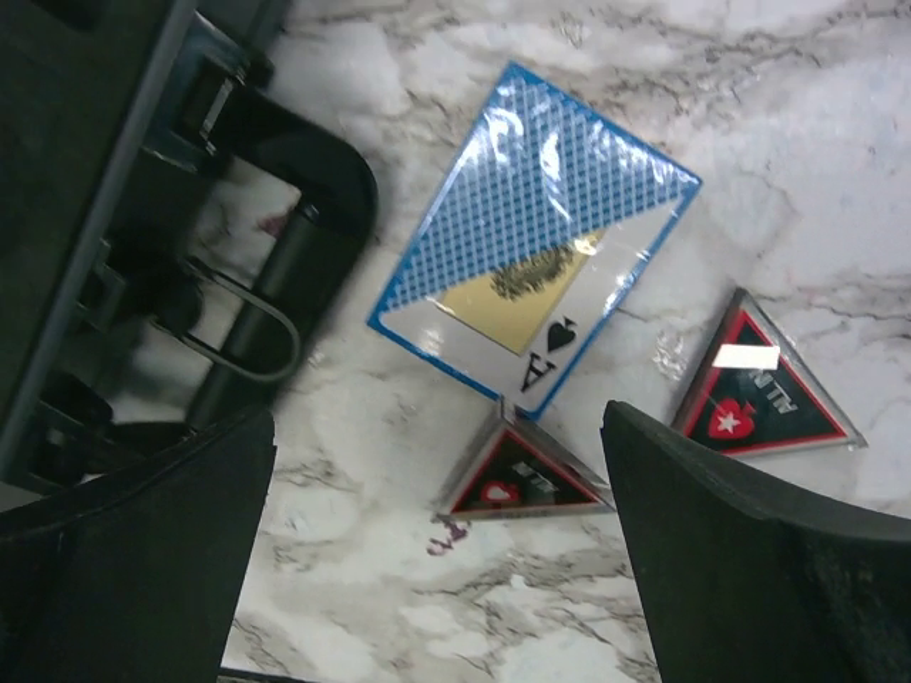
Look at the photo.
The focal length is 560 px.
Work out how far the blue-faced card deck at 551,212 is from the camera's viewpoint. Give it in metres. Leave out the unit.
0.163
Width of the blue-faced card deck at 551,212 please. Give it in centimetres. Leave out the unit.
6.3
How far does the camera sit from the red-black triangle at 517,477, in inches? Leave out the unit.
7.6
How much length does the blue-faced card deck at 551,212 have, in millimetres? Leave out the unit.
88
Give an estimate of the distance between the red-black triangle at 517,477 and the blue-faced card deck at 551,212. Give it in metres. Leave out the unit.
0.089
